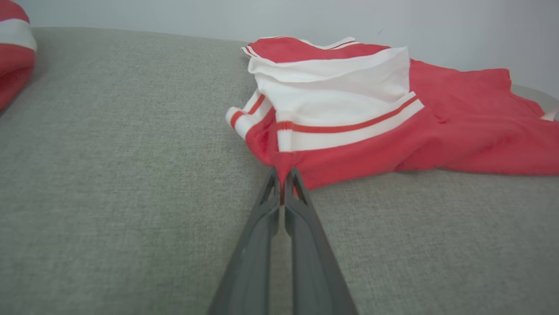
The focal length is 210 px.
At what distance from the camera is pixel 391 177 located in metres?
0.142

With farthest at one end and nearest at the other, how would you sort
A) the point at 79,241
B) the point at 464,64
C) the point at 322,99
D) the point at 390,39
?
the point at 464,64 > the point at 390,39 > the point at 322,99 > the point at 79,241

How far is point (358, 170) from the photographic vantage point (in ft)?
0.419

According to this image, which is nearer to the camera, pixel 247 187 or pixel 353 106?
pixel 247 187

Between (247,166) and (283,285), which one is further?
(247,166)

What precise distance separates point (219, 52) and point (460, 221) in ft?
0.835

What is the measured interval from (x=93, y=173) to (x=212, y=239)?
7.4 centimetres

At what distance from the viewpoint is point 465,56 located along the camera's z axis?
1.697 feet

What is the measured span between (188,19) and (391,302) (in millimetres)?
463

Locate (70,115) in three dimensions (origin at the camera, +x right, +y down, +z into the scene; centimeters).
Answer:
(-13.4, -2.3, 13.4)

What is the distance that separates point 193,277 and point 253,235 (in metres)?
0.047

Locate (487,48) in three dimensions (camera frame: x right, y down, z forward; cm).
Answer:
(52.7, -25.8, 50.9)

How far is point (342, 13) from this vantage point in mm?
408

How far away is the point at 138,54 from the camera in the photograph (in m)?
0.199

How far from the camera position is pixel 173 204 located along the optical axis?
107mm

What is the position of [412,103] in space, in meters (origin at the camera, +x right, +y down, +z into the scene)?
(0.101, -0.036, 0.159)

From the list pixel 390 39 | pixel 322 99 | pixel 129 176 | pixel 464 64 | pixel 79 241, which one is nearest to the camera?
pixel 79 241

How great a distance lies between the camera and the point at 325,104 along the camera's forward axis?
0.135m

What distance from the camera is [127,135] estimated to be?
13.0 cm

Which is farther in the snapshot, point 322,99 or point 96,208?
point 322,99

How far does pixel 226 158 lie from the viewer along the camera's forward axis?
0.426 ft

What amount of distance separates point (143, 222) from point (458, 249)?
0.168 metres

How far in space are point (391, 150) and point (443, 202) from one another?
0.049m
